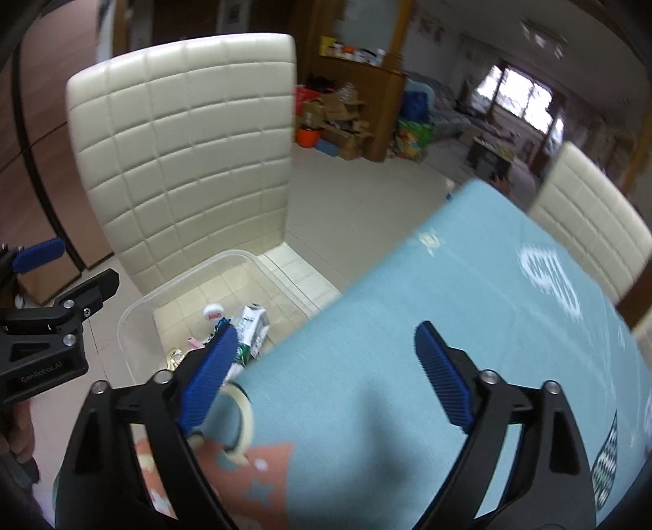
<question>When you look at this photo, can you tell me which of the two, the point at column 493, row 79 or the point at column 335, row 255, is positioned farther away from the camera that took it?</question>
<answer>point at column 493, row 79</answer>
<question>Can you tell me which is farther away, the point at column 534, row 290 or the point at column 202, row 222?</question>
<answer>point at column 202, row 222</answer>
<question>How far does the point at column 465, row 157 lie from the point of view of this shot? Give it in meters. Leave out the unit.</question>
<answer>2.840</answer>
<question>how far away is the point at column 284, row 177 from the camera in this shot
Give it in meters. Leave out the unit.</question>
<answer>0.492</answer>
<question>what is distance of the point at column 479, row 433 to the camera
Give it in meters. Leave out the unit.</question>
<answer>0.044</answer>
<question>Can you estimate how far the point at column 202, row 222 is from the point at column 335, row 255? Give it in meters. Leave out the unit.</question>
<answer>0.896</answer>
